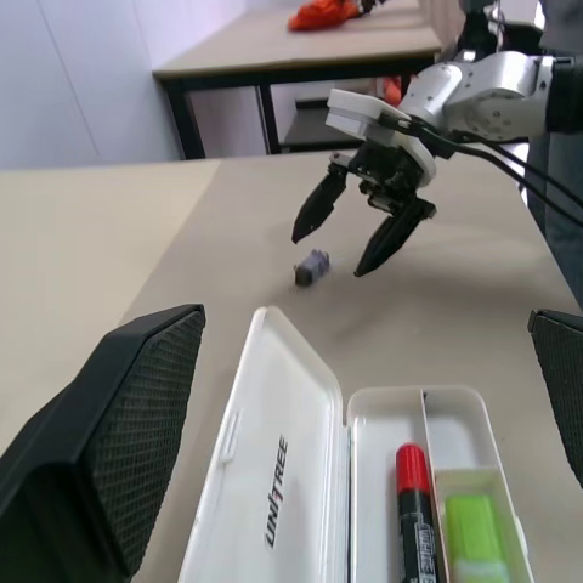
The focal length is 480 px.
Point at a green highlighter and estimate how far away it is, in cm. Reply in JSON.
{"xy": [475, 549], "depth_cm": 22.5}
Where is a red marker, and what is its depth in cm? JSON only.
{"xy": [413, 488], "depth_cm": 25.3}
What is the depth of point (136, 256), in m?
0.512
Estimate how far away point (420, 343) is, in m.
0.365
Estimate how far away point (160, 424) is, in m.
0.077
